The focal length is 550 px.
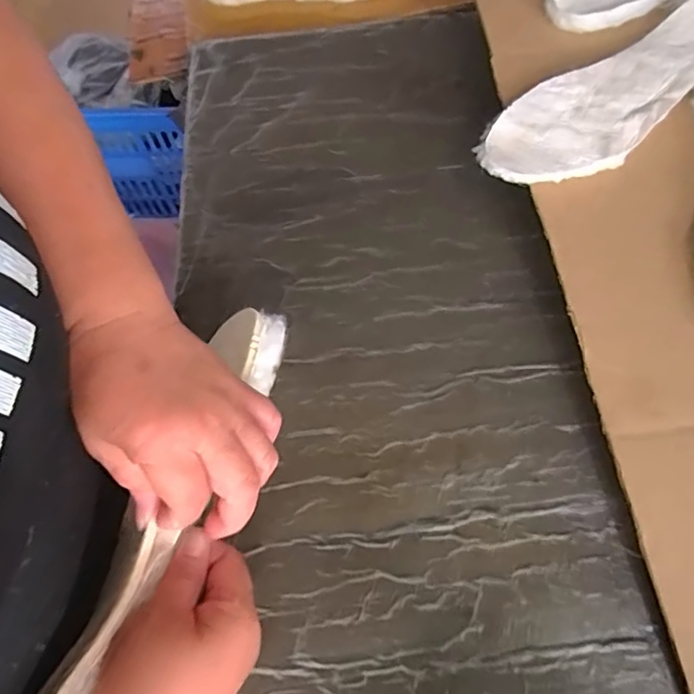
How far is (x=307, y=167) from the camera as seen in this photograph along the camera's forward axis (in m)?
0.538

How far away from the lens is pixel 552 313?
445 mm

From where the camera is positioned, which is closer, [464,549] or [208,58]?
[464,549]

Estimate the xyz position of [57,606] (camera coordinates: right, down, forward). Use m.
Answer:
(-0.138, 0.123, 0.287)

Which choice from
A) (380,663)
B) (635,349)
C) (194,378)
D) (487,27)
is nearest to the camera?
(194,378)

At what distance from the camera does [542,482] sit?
0.389 meters

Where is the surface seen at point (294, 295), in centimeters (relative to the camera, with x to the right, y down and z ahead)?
(-4.4, -4.5, 46.9)

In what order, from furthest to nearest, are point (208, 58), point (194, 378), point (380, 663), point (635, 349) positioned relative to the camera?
point (208, 58) > point (635, 349) > point (380, 663) > point (194, 378)

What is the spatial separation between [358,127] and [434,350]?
0.266m

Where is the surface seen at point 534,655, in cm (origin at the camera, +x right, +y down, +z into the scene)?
(11.4, 18.5, 34.6)

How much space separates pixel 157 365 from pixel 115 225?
8.9 cm

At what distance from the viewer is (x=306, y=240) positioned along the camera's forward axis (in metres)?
0.495

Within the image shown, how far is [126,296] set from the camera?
0.310 metres

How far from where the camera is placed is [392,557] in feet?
1.236

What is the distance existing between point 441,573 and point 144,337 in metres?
0.238

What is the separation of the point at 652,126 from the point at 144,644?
50.1 centimetres

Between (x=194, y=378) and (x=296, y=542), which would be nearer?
(x=194, y=378)

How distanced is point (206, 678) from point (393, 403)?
21.0 cm

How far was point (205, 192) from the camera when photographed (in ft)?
1.723

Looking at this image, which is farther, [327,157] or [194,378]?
[327,157]

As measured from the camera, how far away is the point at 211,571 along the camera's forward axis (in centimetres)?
32.3

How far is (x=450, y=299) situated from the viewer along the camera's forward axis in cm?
45.8

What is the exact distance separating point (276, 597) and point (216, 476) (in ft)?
0.380
